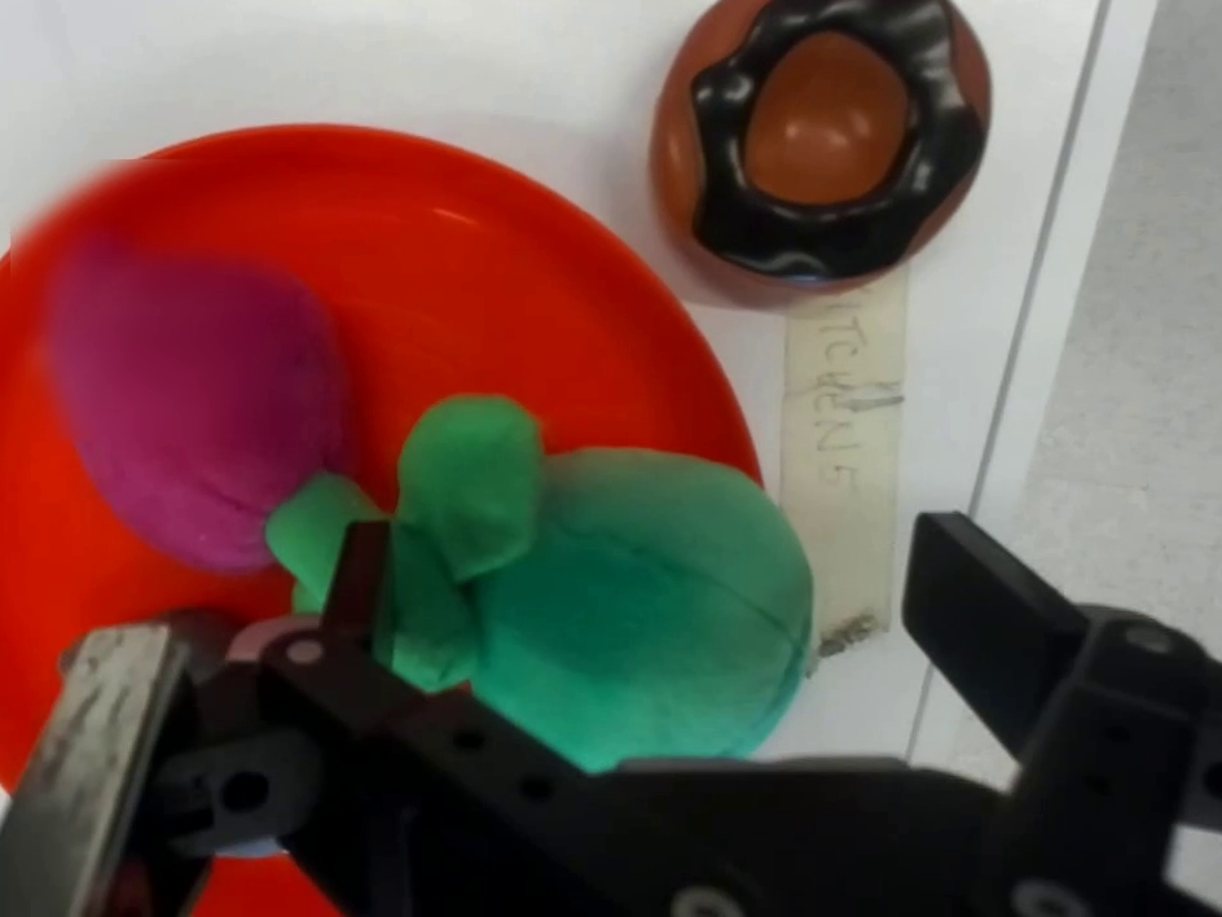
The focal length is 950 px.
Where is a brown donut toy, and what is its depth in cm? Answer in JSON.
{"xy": [820, 126], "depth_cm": 17.1}
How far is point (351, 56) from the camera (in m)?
0.201
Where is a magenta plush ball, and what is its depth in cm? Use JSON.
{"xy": [207, 400], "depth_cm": 17.1}
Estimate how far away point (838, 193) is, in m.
0.173
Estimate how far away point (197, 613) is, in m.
0.207
